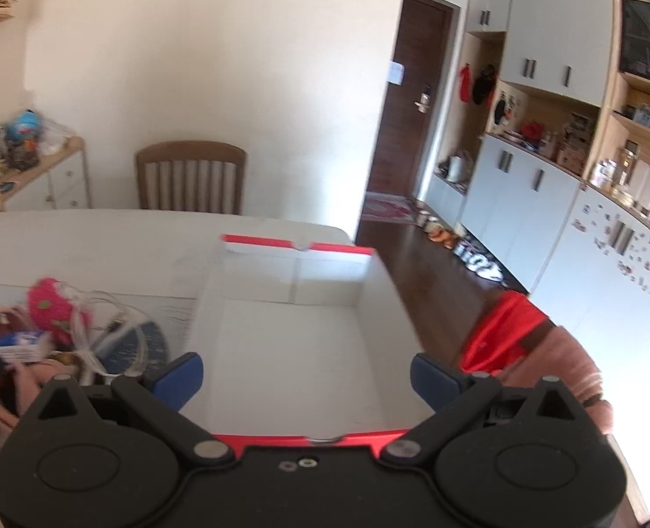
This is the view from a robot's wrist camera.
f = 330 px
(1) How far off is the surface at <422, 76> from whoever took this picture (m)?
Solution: It's about 2.57m away.
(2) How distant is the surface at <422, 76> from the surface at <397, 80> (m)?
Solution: About 0.26m apart.
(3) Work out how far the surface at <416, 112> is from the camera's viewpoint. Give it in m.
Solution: Close to 2.77m.
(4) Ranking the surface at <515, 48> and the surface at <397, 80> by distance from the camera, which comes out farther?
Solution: The surface at <397, 80> is the more distant one.
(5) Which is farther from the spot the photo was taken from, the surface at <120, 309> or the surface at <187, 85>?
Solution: I'd go with the surface at <187, 85>.
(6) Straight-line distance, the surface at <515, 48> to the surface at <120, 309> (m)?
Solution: Around 2.63m, point to point.
